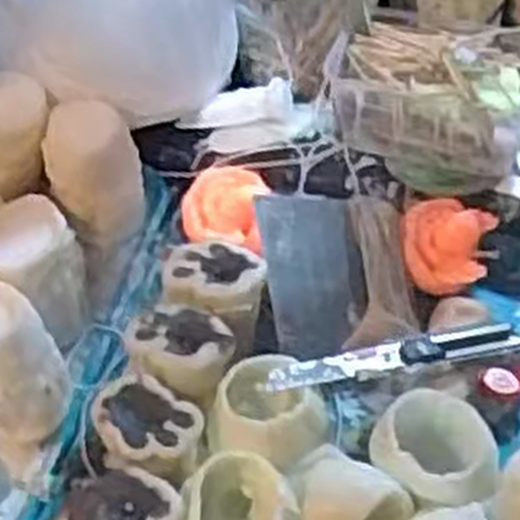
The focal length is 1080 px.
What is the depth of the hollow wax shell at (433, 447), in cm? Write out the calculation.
Edges: (368, 449), (498, 450)
Physical size: about 8.3 cm
Size in the image = sqrt((498 - 368)^2 + (450 - 449)^2) = 130 px
Distance = focal length * physical size / size in the image = 1080 * 8.3 / 130 = 69.0 cm
